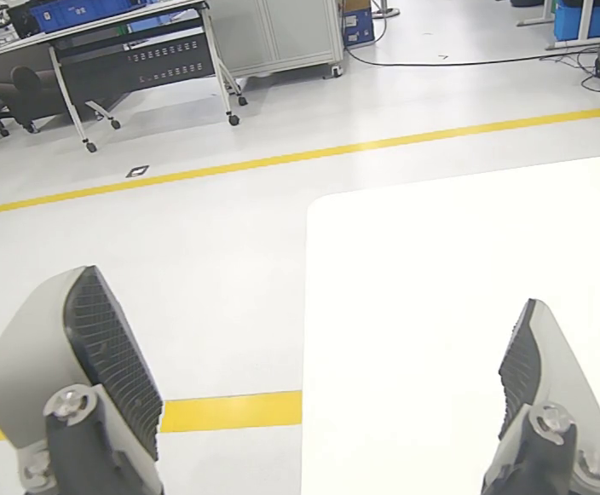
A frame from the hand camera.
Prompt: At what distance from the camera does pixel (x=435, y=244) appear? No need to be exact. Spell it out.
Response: forty-two centimetres

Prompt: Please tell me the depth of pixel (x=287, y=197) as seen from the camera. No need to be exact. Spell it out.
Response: two hundred seven centimetres

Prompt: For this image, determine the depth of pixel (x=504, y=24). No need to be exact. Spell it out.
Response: three hundred forty-four centimetres

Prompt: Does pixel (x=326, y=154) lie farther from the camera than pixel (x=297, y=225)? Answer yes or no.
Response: yes

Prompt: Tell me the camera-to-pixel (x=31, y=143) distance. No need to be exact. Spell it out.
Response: three hundred seventy-two centimetres

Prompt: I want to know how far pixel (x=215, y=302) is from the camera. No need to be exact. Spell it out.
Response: one hundred sixty centimetres

